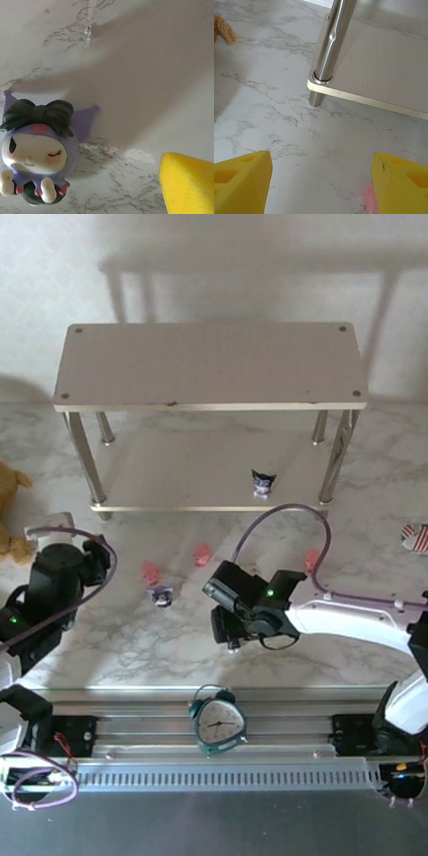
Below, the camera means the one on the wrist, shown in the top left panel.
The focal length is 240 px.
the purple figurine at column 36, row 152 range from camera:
9.4 cm
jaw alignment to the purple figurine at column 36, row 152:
1.6 cm to the left / 0.3 cm up
